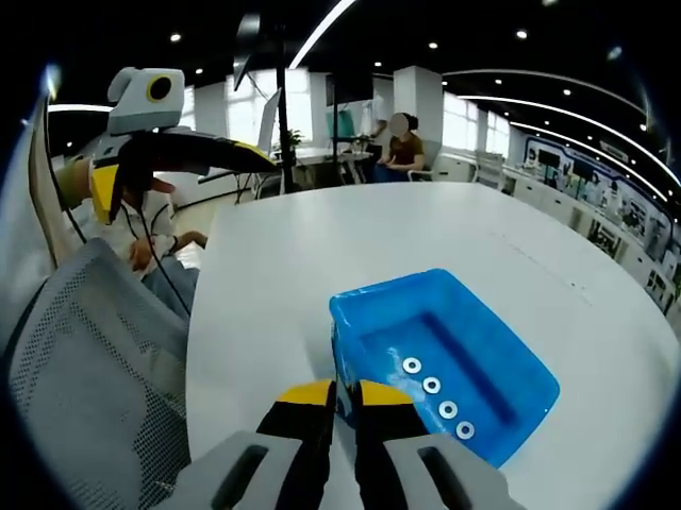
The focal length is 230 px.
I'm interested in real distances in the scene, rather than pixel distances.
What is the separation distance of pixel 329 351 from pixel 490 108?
245.16 inches

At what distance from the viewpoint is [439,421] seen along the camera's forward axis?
0.132 m

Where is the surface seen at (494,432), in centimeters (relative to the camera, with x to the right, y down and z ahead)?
(11.8, 12.8, 11.1)

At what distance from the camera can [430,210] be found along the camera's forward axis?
0.515 m

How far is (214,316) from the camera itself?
0.230m

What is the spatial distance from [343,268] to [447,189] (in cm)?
64.7

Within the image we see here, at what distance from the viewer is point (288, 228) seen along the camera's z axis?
16.66 inches

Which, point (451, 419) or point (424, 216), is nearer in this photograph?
point (451, 419)

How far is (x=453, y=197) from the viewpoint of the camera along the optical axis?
647 mm

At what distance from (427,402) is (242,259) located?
31.8 cm

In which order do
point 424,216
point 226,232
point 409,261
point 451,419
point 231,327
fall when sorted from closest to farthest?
point 451,419 < point 231,327 < point 409,261 < point 226,232 < point 424,216

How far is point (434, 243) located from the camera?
369 millimetres

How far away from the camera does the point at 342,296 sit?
0.590 feet

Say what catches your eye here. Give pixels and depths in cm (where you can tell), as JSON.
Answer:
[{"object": "container", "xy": [500, 420], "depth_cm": 11.9}, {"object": "mesh chair", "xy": [97, 372]}]

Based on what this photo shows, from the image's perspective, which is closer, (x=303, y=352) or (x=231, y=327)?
(x=303, y=352)

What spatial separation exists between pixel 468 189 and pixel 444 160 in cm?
245.1

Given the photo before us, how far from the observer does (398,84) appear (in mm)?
2996

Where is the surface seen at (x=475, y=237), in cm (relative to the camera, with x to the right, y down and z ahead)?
(26.6, -6.7, 39.7)
